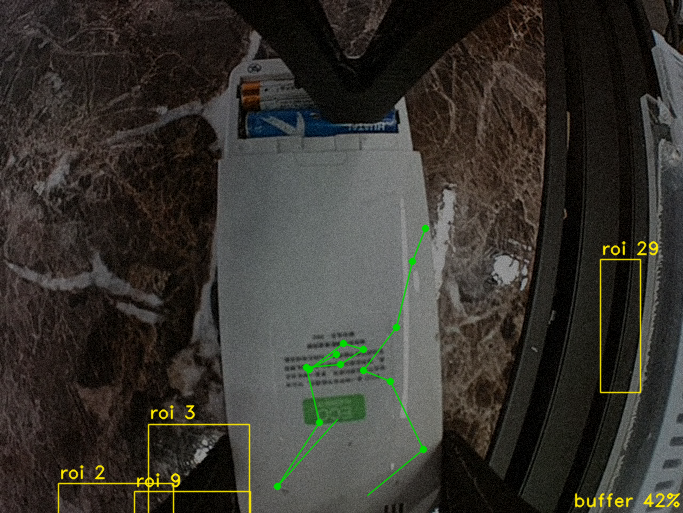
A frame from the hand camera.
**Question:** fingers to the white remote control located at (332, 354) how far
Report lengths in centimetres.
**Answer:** 3.3 centimetres

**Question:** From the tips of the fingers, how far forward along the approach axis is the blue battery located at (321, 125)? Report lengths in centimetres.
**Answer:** 3.9 centimetres

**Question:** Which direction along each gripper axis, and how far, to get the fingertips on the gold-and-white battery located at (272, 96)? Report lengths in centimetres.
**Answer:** 2.0 centimetres to the left, 9.0 centimetres up and 4.5 centimetres forward

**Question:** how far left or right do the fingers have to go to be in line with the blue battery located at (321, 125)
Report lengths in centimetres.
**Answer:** 0.6 centimetres to the left

